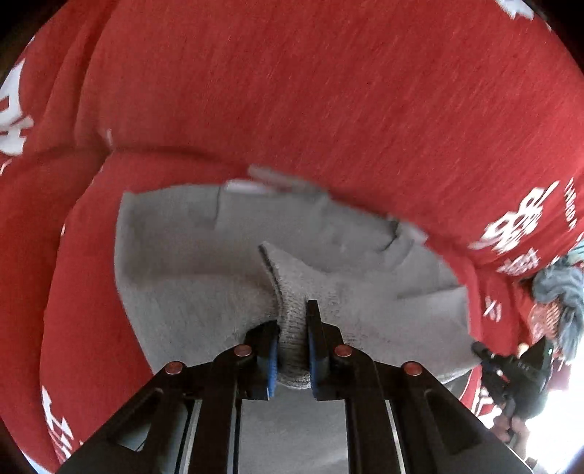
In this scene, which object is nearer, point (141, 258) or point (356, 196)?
point (141, 258)

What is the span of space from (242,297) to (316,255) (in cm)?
9.6

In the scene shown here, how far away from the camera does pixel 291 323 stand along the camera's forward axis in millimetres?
104

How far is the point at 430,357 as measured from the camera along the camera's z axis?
20.0 cm

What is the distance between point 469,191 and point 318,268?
0.634 feet

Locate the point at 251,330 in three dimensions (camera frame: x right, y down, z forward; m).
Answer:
(-0.019, 0.037, 0.094)

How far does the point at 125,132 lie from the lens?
6.29 inches

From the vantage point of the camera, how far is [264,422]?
0.486 ft

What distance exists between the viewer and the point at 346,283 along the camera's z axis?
21.5 cm

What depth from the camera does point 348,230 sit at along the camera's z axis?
251 mm

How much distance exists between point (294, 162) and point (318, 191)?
0.194 ft

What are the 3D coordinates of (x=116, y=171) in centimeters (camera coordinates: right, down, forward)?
(-20.2, -8.7, 18.7)

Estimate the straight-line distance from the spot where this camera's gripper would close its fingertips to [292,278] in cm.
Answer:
1.7

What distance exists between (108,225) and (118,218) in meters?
0.024

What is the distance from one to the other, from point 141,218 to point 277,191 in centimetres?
14.1

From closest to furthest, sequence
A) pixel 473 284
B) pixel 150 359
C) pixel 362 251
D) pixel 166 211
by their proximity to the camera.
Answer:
pixel 150 359
pixel 166 211
pixel 362 251
pixel 473 284

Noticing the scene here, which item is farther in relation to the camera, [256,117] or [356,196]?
[356,196]

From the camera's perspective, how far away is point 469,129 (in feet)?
0.400

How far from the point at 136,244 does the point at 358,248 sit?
0.226 metres

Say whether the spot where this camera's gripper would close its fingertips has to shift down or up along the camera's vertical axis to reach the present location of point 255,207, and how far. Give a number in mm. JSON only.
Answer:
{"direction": "up", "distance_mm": 74}

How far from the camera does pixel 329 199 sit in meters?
0.256

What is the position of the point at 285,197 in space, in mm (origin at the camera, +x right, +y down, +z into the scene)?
(-8, -53, 233)

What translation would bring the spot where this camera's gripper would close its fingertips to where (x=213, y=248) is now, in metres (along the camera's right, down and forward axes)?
(-0.067, -0.034, 0.053)

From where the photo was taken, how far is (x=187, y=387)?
0.061 metres

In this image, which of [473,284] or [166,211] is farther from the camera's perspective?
[473,284]

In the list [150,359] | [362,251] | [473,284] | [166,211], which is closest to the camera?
[150,359]

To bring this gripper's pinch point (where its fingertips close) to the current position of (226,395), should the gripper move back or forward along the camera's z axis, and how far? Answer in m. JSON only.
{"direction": "back", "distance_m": 0.077}
